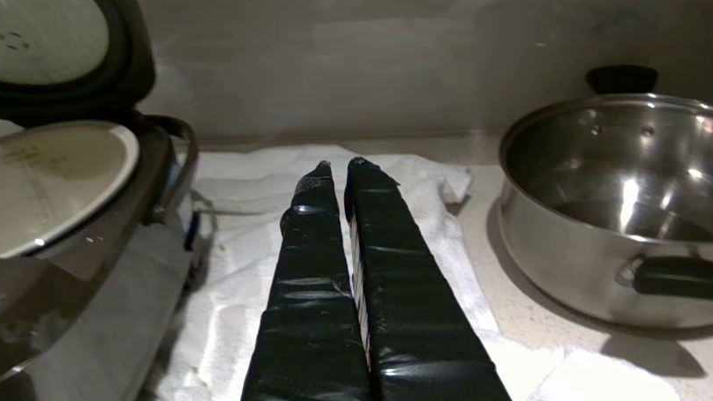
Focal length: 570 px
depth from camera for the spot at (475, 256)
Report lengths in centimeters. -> Depth: 59.5 centimeters.
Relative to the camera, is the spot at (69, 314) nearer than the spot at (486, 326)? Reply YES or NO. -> YES
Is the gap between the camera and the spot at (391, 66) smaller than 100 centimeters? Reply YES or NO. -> YES
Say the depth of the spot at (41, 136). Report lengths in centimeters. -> Depth: 54.8 centimeters.
